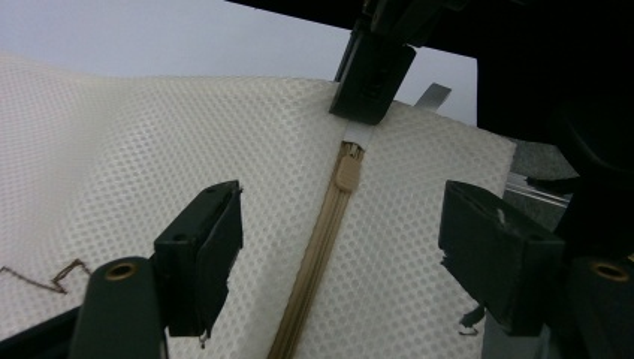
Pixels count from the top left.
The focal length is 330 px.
depth from camera for the spot at 231,87
Report lengths in centimetres. Roughly is fine. Just the number.
17

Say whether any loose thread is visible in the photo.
Yes, there is loose thread.

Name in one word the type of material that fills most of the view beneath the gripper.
Fabric

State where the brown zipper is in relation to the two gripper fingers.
The brown zipper lies between the two gripper fingers.

